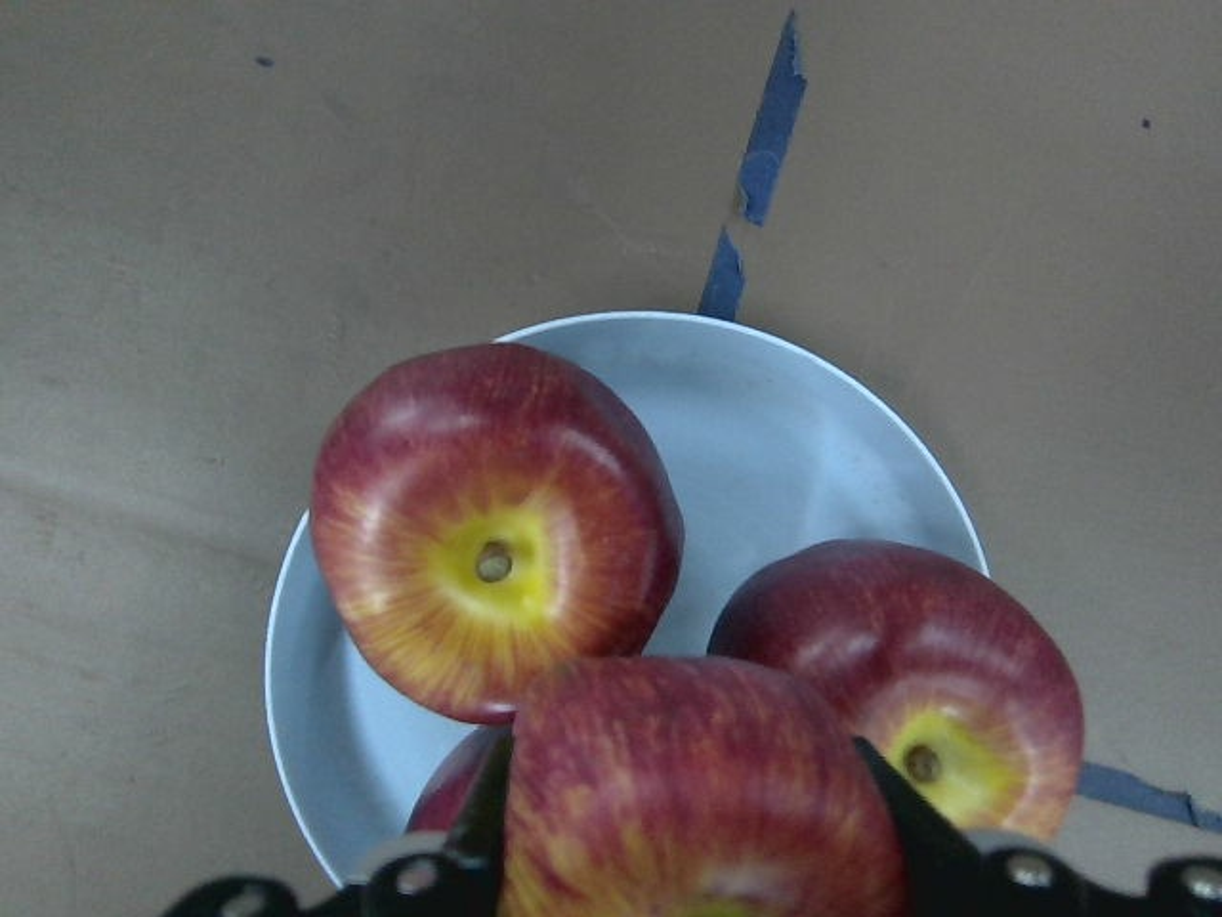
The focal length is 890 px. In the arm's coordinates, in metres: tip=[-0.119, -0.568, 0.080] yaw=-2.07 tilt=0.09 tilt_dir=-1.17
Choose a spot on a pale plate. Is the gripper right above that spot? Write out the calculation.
Pale plate: pixel (787, 459)
Going straight down, the gripper lands at: (681, 780)
Error right in the picture ≈ 0.037 m
Error up in the picture ≈ 0.055 m
Picture right, in the arm's axes = (cos(yaw), sin(yaw)) = (cos(-2.07), sin(-2.07)) = (-0.479, -0.878)
Picture up, in the arm's axes = (-sin(yaw), cos(yaw)) = (0.878, -0.479)
Move = error right × picture right + error up × picture up = 0.037 × (-0.479, -0.878) + 0.055 × (0.878, -0.479) = (0.031, -0.059) m
Target = tip + move = (-0.119, -0.568) + (0.031, -0.059) = (-0.088, -0.627) m
Distance to move = √(0.031² + (-0.059)²) = 0.067 m
Lined up (within 0.02 m)? 0.067 ≥ 0.02, so no
